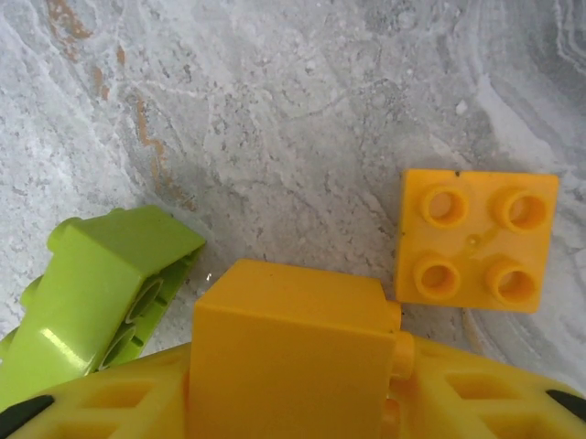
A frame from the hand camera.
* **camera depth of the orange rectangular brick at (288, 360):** 6.6 centimeters
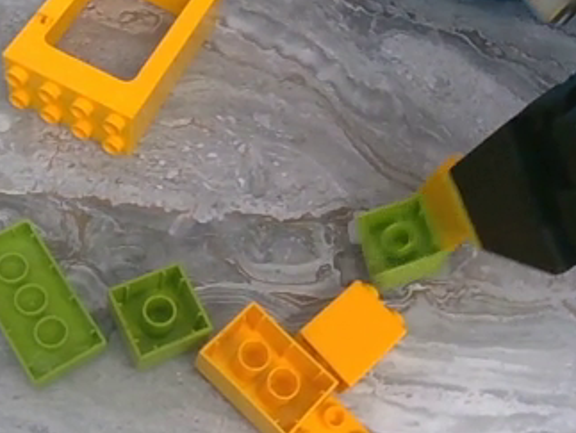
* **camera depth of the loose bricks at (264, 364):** 27.5 centimeters
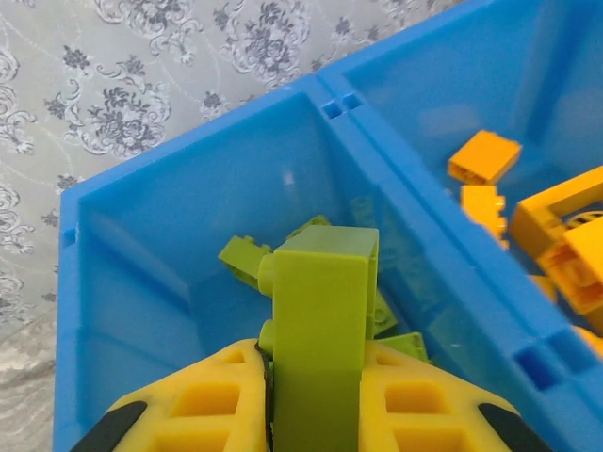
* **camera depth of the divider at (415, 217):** 13.6 centimeters
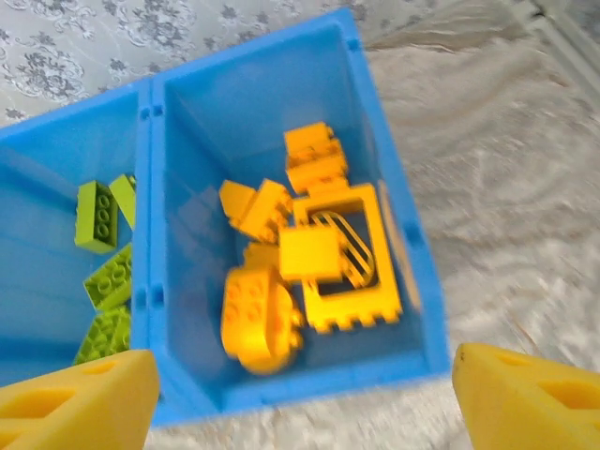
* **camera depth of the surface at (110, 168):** 34.1 centimeters
